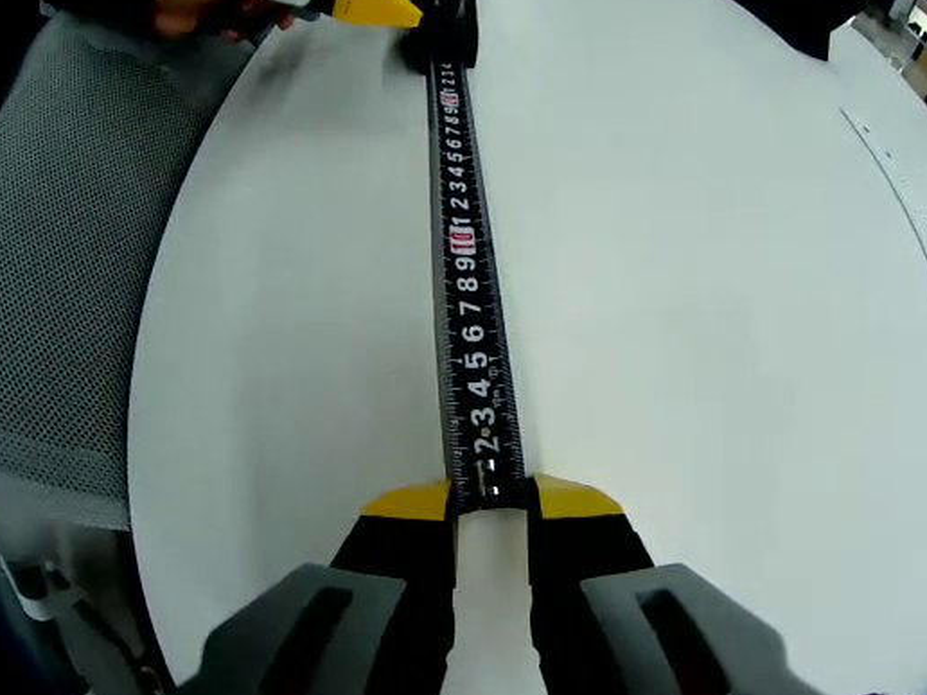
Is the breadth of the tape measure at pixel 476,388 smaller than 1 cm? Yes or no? no
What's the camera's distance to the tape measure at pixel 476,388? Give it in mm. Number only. 126
